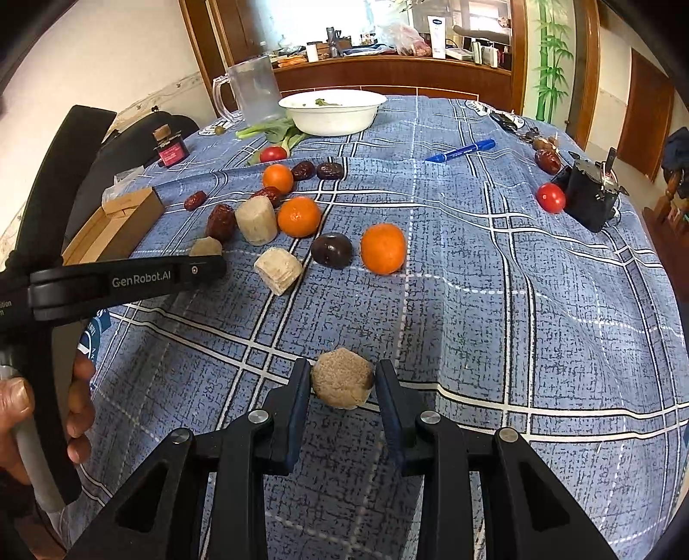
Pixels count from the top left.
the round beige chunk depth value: 112 millimetres
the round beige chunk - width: 29 millimetres
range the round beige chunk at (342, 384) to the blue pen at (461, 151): 292 millimetres
